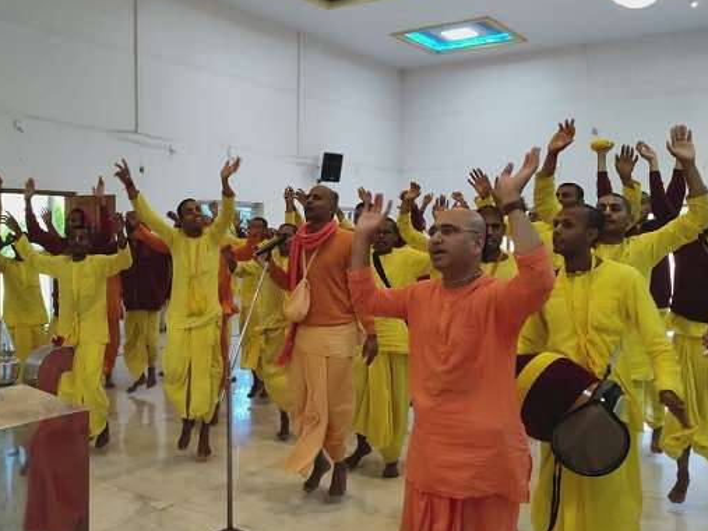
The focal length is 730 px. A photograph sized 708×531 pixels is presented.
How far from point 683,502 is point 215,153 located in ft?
27.6

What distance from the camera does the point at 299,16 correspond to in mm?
11896

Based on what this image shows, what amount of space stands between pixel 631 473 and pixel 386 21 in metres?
10.5

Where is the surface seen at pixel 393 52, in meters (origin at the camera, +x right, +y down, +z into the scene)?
(0.75, -4.13, 14.17)

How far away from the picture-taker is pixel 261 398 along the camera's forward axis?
6937 mm

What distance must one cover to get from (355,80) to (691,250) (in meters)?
10.3

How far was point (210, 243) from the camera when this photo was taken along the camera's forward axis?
5145 millimetres

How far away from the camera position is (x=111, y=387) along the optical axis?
7.22 m

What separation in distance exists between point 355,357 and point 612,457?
220 centimetres

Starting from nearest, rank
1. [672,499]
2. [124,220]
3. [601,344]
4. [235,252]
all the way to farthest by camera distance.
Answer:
[601,344], [672,499], [235,252], [124,220]

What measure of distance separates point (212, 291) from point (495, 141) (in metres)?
10.4

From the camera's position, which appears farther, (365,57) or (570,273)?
(365,57)

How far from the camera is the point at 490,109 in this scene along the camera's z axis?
14545 mm

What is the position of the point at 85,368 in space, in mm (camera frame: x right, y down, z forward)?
(-1893, 726, 5005)

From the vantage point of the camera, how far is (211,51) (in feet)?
35.9

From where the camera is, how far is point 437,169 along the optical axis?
50.0 feet

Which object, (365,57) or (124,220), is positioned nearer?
(124,220)

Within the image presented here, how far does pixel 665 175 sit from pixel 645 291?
11021 mm

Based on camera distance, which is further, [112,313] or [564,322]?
[112,313]

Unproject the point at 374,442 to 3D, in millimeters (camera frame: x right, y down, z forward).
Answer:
(135, 1157, 4764)

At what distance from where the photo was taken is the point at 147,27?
9895 millimetres

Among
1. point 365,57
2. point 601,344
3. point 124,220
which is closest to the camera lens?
point 601,344

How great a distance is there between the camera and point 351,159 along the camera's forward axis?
14205mm
